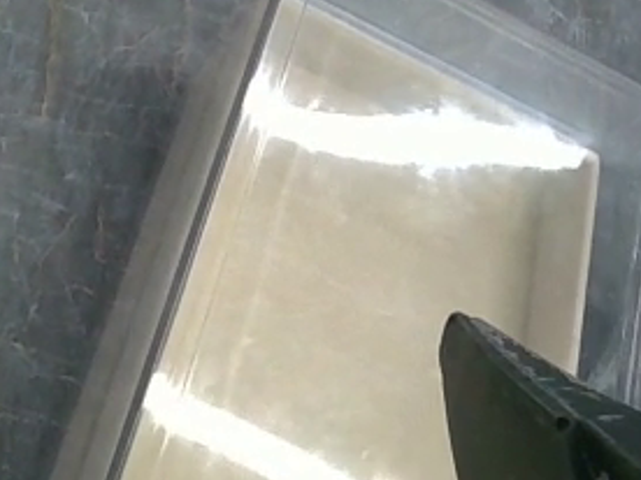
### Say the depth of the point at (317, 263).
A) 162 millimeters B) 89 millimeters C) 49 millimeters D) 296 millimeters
D) 296 millimeters

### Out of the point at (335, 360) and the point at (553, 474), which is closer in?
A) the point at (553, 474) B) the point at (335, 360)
A) the point at (553, 474)

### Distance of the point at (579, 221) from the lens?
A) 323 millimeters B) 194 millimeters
A) 323 millimeters

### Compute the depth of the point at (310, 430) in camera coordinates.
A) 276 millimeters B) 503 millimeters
A) 276 millimeters

